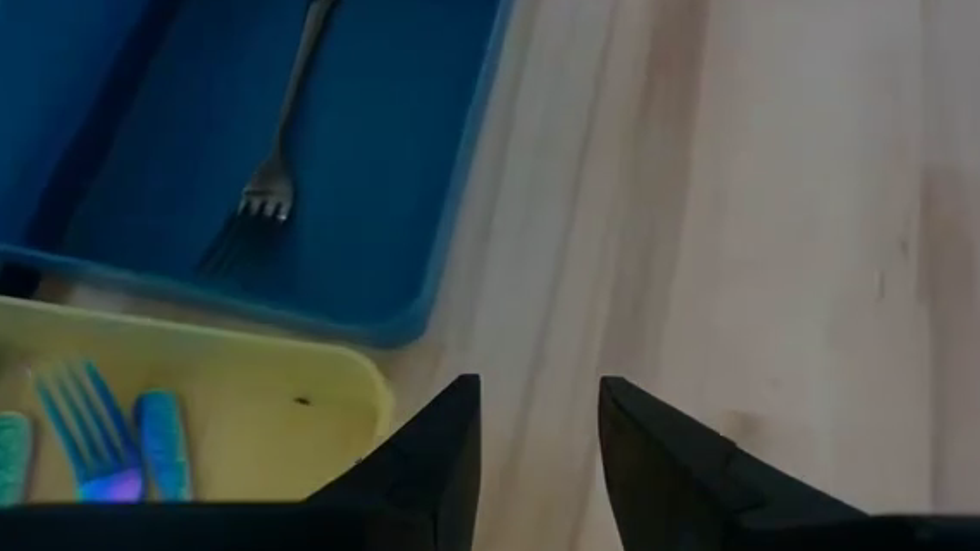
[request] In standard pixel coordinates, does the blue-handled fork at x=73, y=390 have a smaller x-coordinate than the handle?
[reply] Yes.
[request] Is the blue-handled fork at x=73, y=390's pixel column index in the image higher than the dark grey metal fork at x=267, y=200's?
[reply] No.
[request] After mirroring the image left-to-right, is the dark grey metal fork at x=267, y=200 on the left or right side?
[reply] Right.
